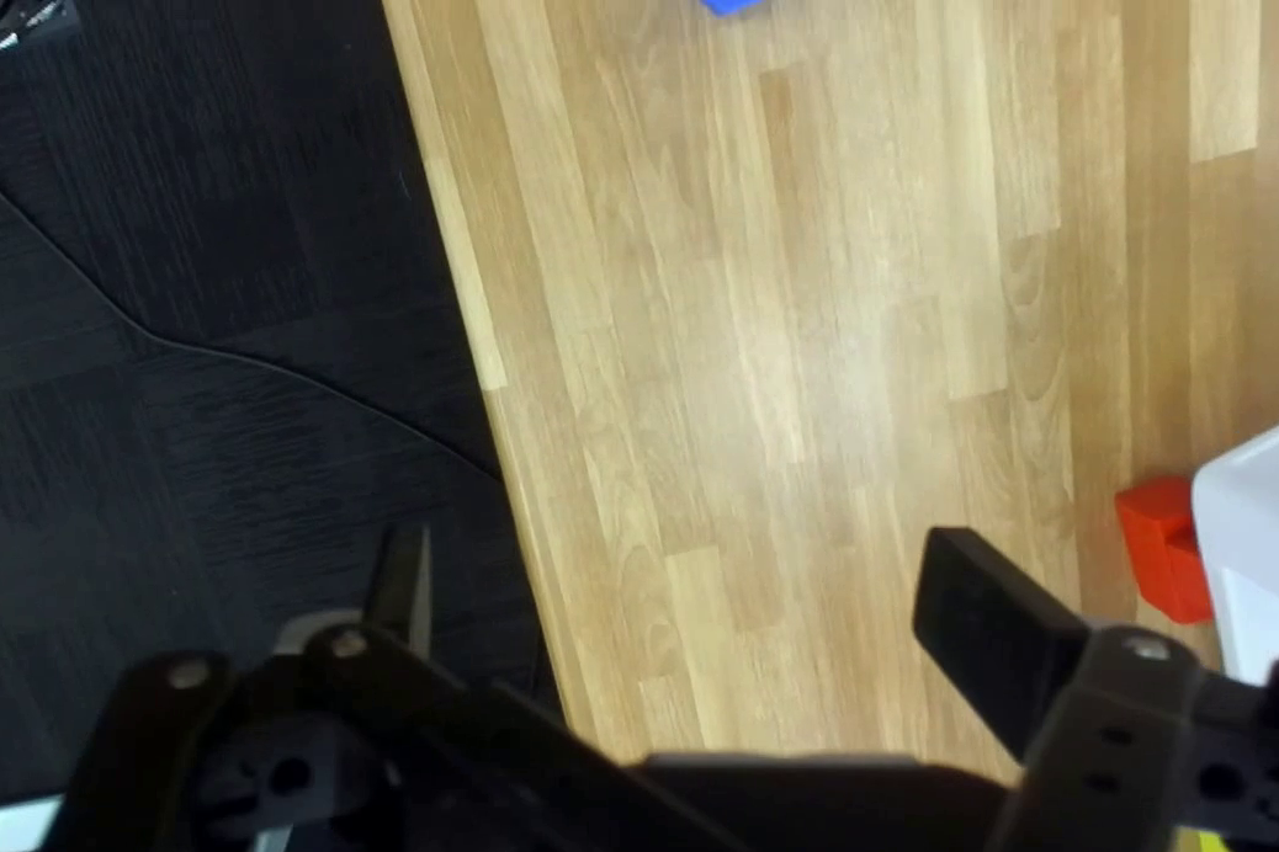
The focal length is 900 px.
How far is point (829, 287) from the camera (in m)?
0.399
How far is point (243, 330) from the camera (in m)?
1.238
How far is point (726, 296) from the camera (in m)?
0.401
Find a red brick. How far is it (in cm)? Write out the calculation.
Pixel: (1161, 543)
Endpoints: (1150, 478), (1174, 622)
Span in pixels = √((1174 − 1150)² + (622 − 478)²) = 146 px
True span ≈ 6.7 cm
Distance = focal length × true span ÷ span in pixels = 900 × 6.7 ÷ 146 = 41.3 cm
